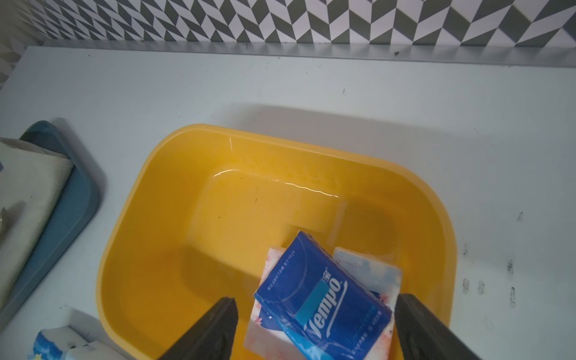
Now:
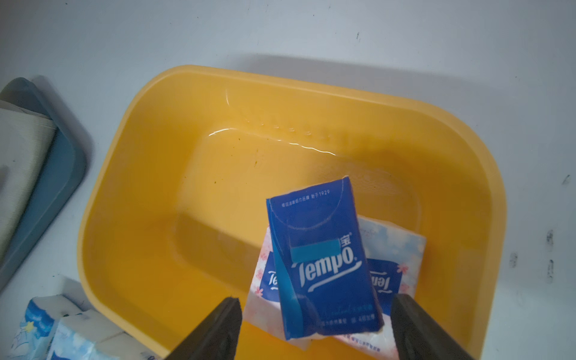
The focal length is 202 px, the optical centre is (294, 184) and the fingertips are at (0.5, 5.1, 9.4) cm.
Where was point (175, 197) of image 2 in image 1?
[182, 231]
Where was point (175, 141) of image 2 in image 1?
[185, 182]
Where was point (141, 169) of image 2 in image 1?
[154, 209]
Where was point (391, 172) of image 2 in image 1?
[373, 209]
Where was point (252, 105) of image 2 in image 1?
[252, 154]
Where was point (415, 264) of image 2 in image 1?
[394, 293]
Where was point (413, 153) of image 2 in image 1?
[387, 196]
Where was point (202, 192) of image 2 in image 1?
[206, 226]
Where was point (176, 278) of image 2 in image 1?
[180, 307]
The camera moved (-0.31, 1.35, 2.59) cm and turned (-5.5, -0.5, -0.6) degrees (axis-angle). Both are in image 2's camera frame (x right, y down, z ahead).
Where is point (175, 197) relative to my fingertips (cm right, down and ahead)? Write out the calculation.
Match in image 1: (182, 231)
Lens distortion: small, but non-square pixels can throw off triangulation
Depth by eye ≈ 20.4 cm
Right of the camera = (x - centre x) * depth / focal length = (175 - 294) * 20.4 / 202 = -12.0 cm
Down from the camera = (y - centre y) * depth / focal length = (197 - 184) * 20.4 / 202 = 1.3 cm
From the fingertips = (right, down, depth) - fingertips = (-12.0, 1.3, 20.4) - (0.5, 5.1, 9.4) = (-12.5, -3.8, 11.0) cm
Between the fingers? no
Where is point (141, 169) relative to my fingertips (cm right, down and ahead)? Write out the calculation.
Match in image 1: (154, 209)
Lens distortion: small, but non-square pixels can throw off triangulation
Depth by eye ≈ 17.3 cm
Right of the camera ≈ -13.3 cm
Down from the camera ≈ -1.2 cm
From the fingertips = (right, down, depth) - fingertips = (-13.3, -1.2, 17.3) - (0.5, 5.1, 9.4) = (-13.8, -6.3, 7.9) cm
Between the fingers? no
